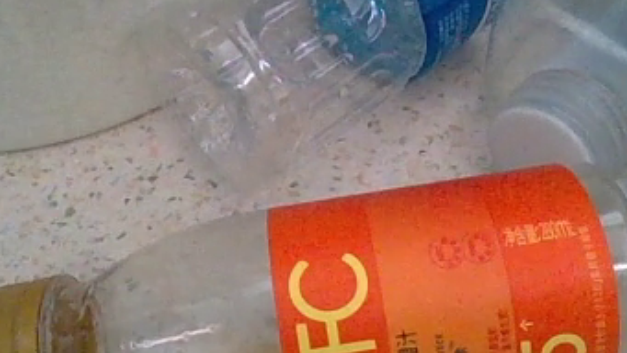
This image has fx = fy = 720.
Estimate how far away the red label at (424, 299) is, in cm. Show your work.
True size ≈ 7.4 cm
Opposite edges: (279, 324), (611, 269)
Size in the image = √((611 − 279)² + (324 − 269)²) = 337 px
Depth = focal length × true size ÷ size in the image = 720 × 7.4 ÷ 337 = 15.8 cm
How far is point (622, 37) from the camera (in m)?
0.21
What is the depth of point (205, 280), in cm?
16.7
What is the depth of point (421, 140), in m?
0.25
